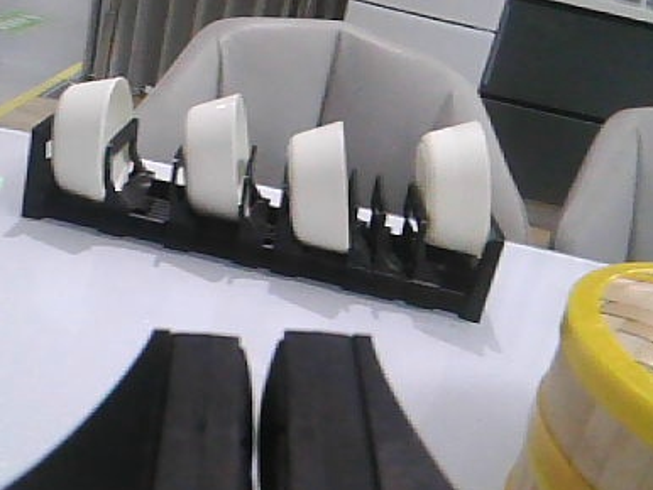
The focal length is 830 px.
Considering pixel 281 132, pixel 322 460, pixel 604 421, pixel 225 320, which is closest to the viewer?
pixel 322 460

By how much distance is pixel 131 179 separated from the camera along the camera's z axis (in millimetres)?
749

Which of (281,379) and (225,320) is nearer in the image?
(281,379)

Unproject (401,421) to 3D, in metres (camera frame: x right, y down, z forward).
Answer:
(0.008, 0.020, 0.096)

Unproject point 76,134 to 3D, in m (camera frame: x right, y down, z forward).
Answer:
(-0.205, -0.091, 0.667)

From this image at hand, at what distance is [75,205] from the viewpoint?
27.13 inches

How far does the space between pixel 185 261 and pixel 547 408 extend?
0.346 metres

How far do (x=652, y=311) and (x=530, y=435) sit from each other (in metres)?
0.088

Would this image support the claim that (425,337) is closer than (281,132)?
Yes

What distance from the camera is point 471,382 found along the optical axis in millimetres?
619

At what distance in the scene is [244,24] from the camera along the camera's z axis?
3.317ft

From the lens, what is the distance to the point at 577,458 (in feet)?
1.319

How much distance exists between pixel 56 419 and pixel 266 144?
600 millimetres

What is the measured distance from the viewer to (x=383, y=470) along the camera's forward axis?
87 millimetres

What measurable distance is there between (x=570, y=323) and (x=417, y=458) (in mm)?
352

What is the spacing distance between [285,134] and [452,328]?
1.361 feet

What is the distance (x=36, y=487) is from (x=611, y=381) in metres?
0.343

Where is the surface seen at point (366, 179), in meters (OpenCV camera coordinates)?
(0.048, -0.080, 1.019)

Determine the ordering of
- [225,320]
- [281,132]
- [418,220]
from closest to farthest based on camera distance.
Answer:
1. [225,320]
2. [418,220]
3. [281,132]

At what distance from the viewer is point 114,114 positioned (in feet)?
2.307

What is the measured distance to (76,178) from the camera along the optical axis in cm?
67.9

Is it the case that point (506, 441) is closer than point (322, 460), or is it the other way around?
point (322, 460)

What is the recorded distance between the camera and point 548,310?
781 mm
